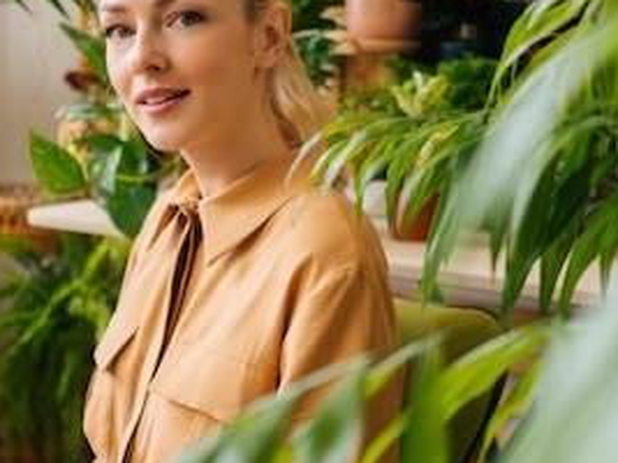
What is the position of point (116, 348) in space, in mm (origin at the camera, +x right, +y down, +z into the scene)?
(-219, 133, 1335)

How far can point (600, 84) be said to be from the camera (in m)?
0.68

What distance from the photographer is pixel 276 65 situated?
1323 mm

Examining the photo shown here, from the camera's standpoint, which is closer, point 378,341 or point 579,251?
point 579,251

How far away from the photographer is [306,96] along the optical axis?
1333 mm

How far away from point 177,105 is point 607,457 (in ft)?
3.32

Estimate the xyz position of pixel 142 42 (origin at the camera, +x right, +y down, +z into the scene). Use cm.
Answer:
(-17, -19, 123)

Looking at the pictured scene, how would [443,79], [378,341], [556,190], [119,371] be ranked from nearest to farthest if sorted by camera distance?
1. [556,190]
2. [378,341]
3. [119,371]
4. [443,79]

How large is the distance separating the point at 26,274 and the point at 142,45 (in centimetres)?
165

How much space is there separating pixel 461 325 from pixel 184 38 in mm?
406

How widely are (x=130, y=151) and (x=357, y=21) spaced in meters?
0.45

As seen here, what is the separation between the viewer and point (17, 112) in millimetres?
3044

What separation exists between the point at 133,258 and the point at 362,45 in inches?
32.2

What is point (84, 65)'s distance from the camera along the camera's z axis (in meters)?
2.54

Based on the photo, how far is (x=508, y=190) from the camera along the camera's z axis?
576 mm

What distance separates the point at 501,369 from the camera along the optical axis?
0.42 metres

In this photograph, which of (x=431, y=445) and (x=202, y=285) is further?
(x=202, y=285)

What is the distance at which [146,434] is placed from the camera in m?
1.24

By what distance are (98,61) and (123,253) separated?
392 millimetres

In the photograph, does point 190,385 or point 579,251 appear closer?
point 579,251

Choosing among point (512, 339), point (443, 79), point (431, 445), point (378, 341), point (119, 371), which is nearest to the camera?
point (431, 445)

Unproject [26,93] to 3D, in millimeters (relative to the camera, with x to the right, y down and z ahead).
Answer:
(-722, -350, 3029)

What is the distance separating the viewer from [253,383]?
3.69 ft
